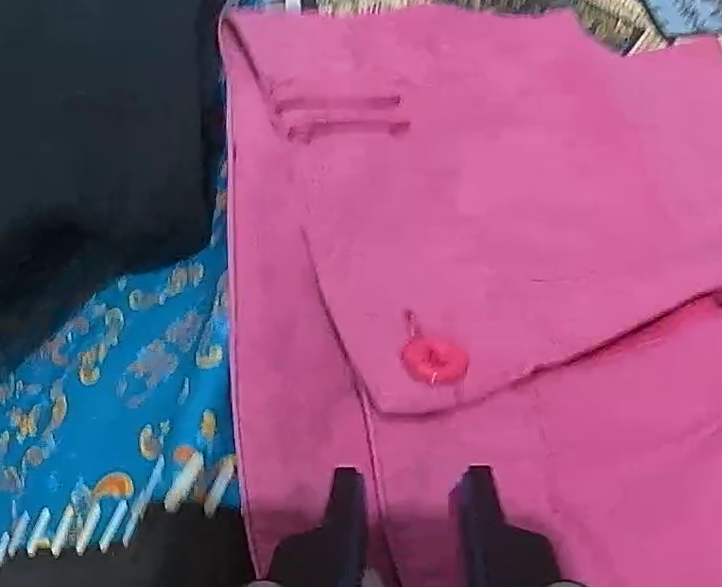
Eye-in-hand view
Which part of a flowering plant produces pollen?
Pollen is produced by the anther, which is part of the stamen.

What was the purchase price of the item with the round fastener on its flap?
The photo does not show what the item cost, so I cannot tell its price.

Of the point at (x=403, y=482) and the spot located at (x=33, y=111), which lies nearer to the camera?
point at (x=403, y=482)

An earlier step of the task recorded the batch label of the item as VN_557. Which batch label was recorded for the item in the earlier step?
The batch label recorded in the earlier step was VN_557.

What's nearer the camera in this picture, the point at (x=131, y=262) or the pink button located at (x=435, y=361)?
pink button located at (x=435, y=361)

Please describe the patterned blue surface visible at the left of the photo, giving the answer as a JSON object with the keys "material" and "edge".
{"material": "fabric", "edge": "white fringe"}

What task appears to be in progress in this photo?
The gripper appears to be positioned to handle a piece of fabric, although the exact task is not certain.

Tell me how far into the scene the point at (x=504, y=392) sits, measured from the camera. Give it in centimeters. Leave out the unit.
13.9

